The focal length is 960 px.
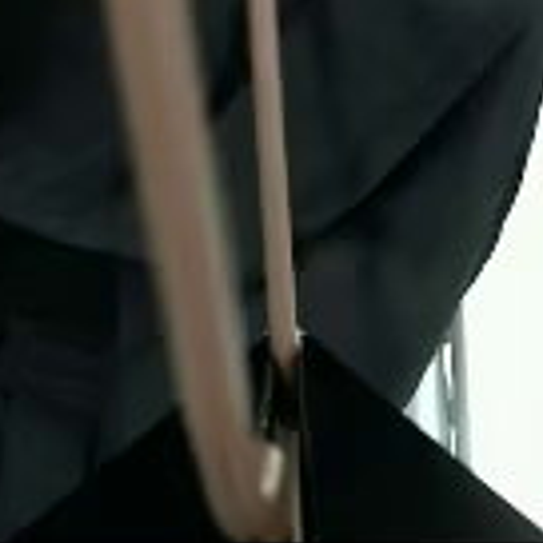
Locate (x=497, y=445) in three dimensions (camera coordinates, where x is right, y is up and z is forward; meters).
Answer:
(0.088, -0.068, 0.380)

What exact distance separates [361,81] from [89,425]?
0.562ft

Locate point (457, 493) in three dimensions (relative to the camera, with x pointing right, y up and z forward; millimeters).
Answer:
(23, -28, 121)

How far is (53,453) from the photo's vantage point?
330 millimetres

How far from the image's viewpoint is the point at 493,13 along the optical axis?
0.712 ft

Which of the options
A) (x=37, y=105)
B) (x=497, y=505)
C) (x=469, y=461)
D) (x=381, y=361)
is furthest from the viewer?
(x=469, y=461)

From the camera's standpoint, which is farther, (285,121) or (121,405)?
(121,405)

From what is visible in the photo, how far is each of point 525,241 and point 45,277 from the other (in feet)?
0.610

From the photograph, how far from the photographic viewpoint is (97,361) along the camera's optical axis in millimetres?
329

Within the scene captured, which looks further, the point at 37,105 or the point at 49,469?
the point at 49,469

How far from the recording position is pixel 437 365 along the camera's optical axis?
0.371 meters

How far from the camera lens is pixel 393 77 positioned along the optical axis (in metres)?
0.216

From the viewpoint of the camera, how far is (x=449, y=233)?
0.810 feet

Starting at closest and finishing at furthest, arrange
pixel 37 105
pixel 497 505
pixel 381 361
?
pixel 497 505, pixel 37 105, pixel 381 361

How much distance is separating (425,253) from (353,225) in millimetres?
22

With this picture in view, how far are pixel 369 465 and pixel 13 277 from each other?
0.220 metres

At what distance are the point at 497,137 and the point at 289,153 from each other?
63mm

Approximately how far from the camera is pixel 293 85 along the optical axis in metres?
0.205

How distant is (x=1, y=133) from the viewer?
19.3 centimetres

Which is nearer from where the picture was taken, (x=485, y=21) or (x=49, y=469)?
(x=485, y=21)

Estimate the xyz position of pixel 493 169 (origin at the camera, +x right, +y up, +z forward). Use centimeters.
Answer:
(5.7, 2.6, 24.8)

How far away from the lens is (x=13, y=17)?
0.178m

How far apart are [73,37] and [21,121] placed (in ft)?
0.070
